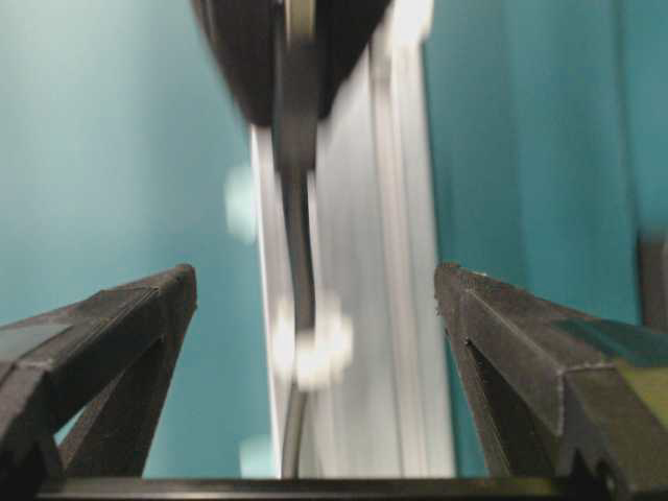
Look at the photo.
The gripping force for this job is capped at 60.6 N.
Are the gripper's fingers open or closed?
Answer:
They are open, with a clear gap between them.
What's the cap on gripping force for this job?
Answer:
60.6 N
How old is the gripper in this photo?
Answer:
The photo can't show how old it is.
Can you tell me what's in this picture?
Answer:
A blurry close-up shows two dark gripper fingers at the lower left and right, a dark narrow shape hanging down the middle, and a pale grey upright strip against a teal background.
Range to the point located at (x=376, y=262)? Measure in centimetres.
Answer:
24.2 cm.
